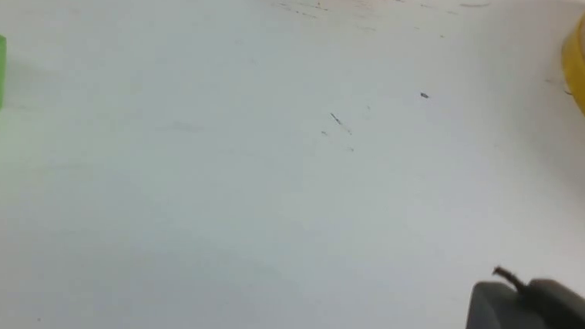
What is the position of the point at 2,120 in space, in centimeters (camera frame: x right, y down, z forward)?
(-11.2, -1.7, 26.2)

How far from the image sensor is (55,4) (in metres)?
0.317

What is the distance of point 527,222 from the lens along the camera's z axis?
321 mm

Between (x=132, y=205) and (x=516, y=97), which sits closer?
(x=132, y=205)

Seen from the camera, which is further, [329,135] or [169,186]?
[329,135]

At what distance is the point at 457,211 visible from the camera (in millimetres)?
310

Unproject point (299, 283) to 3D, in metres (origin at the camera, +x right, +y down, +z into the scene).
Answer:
(0.002, 0.044, 0.256)

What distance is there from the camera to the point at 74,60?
0.296 metres

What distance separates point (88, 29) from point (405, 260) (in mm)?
174

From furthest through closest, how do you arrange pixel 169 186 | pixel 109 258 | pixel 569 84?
pixel 569 84, pixel 169 186, pixel 109 258

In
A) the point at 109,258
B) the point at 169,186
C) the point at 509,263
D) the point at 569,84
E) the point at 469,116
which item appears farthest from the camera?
the point at 569,84

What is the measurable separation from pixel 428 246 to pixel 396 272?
0.077 feet

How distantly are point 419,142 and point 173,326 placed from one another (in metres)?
0.158

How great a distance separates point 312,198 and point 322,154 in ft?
0.090

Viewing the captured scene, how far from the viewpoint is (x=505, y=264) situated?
29.8 centimetres

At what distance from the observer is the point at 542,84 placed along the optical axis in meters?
0.409

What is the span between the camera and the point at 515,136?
36.4 centimetres

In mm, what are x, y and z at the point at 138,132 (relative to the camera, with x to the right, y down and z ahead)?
(-63, -13, 281)

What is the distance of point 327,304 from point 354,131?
0.097 m

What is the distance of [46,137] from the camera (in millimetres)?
264

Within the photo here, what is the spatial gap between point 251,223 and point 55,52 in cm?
11.6

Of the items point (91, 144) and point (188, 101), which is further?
point (188, 101)

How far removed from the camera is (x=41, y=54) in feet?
0.962
